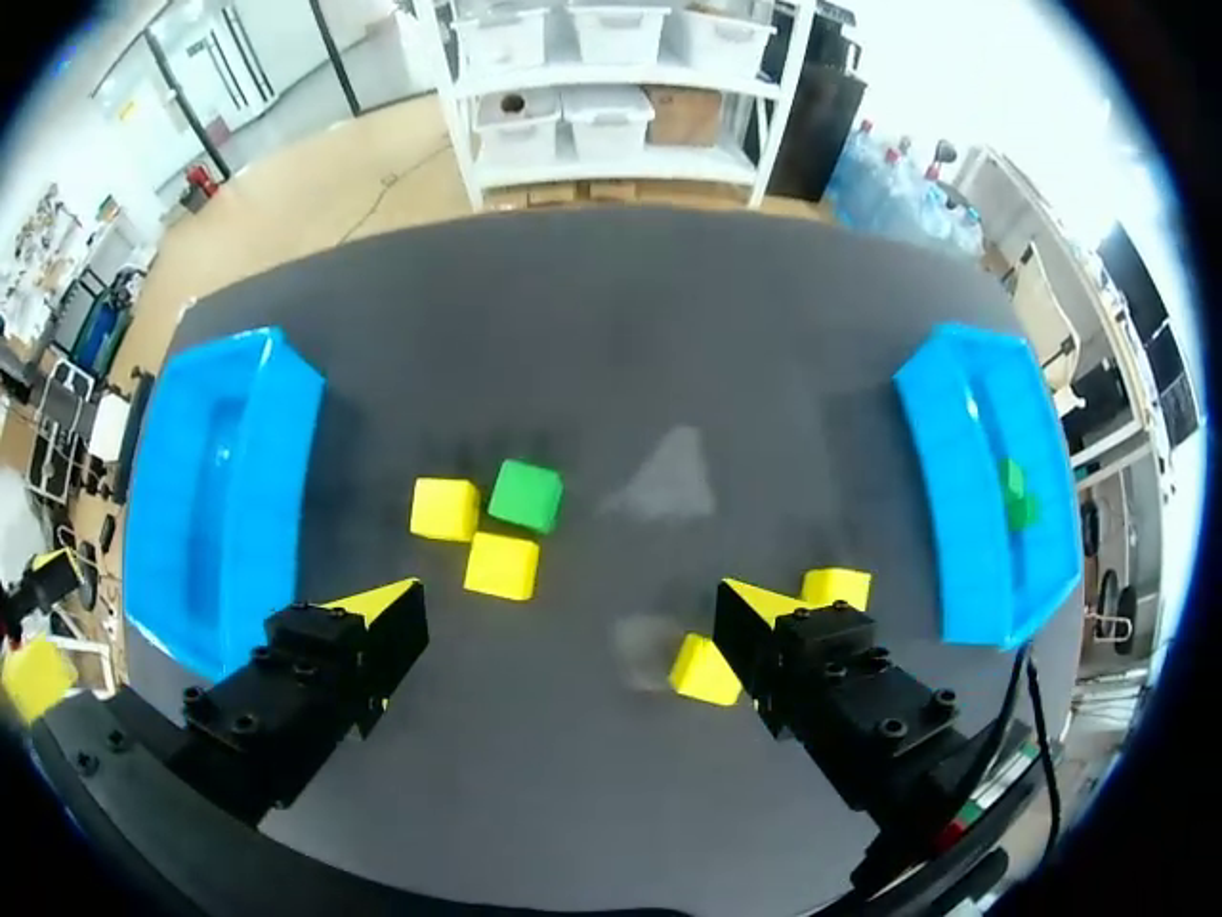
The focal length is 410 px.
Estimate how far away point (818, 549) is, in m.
0.21
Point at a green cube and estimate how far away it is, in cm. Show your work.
Position in the image: (527, 497)
Endpoints: (495, 485), (560, 507)
Size in the image = sqrt((560 - 495)^2 + (507 - 485)^2) = 69 px
Actual size: about 3.5 cm
Distance = focal length * actual size / size in the image = 410 * 3.5 / 69 = 20.8 cm
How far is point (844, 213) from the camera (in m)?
1.22
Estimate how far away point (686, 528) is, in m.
0.22
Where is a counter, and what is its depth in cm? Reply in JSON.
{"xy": [632, 346], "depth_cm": 25.9}
